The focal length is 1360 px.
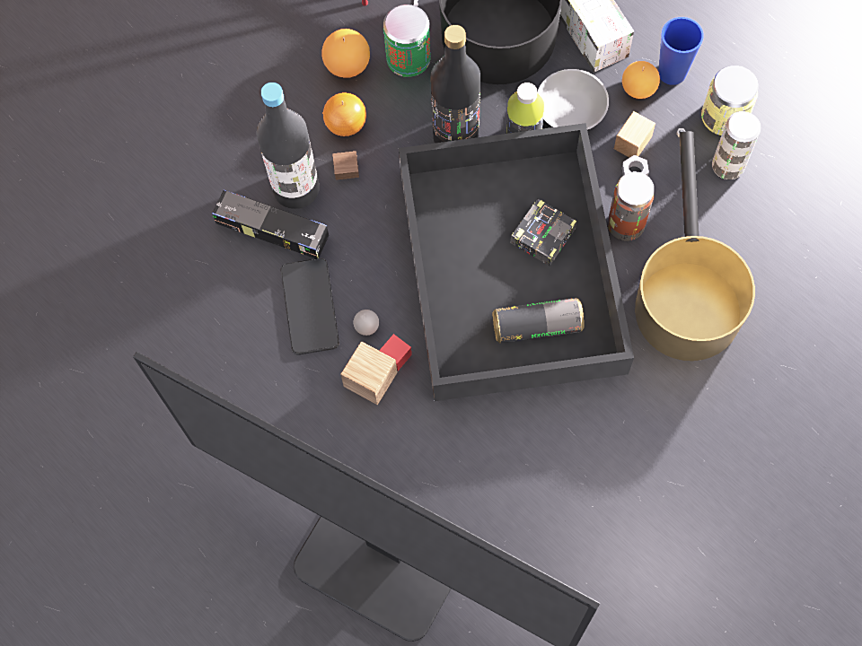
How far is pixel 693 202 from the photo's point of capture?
81.52 inches

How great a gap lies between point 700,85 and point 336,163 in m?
0.62

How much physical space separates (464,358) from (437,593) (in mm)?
364

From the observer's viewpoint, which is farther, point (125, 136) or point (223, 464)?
point (125, 136)

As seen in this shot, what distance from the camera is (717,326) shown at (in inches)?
82.83

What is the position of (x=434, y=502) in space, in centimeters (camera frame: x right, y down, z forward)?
(0.5, 26.7, 201.8)

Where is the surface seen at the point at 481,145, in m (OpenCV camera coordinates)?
(0.080, -0.281, 2.156)

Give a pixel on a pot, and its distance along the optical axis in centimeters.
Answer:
(693, 284), 213.0 centimeters

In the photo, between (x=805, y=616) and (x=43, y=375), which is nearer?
(x=805, y=616)

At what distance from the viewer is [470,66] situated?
6.659ft

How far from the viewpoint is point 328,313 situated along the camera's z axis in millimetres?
2122

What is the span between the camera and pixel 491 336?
6.913ft

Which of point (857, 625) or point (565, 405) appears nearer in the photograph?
point (857, 625)

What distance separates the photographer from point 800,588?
196.0 centimetres

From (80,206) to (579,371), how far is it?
0.85 metres

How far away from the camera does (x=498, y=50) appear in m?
2.17

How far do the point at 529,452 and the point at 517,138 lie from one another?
0.50 m

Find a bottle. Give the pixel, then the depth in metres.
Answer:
(524, 109), 2.122 metres

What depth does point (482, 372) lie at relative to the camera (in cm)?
201.0
